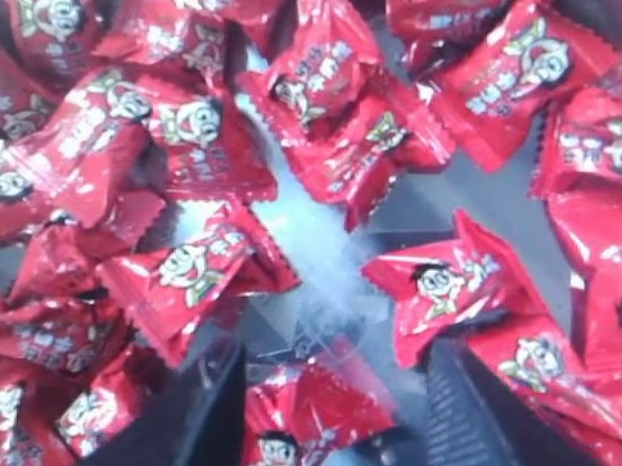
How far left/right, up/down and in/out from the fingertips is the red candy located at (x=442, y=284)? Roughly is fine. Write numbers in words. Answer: Right by two centimetres, up by one centimetre, forward by three centimetres.
